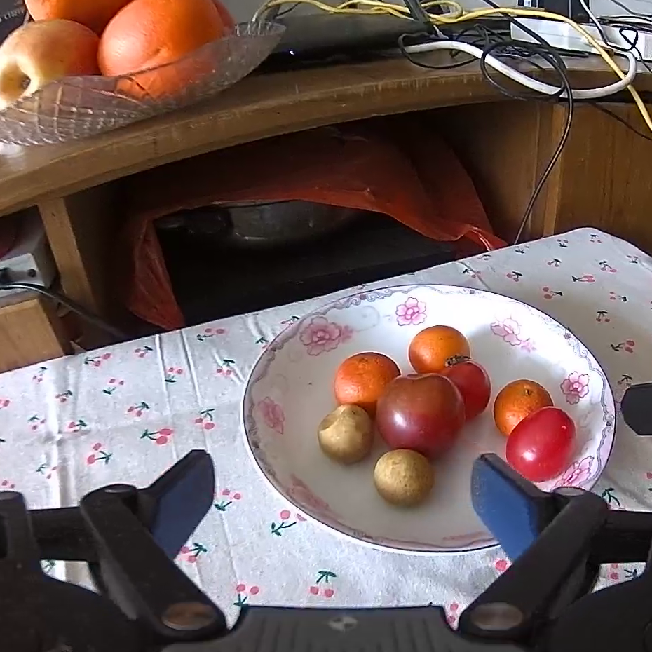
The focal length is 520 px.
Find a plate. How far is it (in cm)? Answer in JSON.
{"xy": [289, 392], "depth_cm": 27.2}
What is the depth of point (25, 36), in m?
0.24
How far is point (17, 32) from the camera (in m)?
0.24
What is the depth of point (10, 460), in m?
0.26
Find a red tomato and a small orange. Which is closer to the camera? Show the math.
Red tomato: pixel (538, 449), depth ≈ 21.1 cm
Small orange: pixel (522, 395), depth ≈ 23.8 cm
Compare the depths: 21.1 < 23.8
Closer to the camera: red tomato
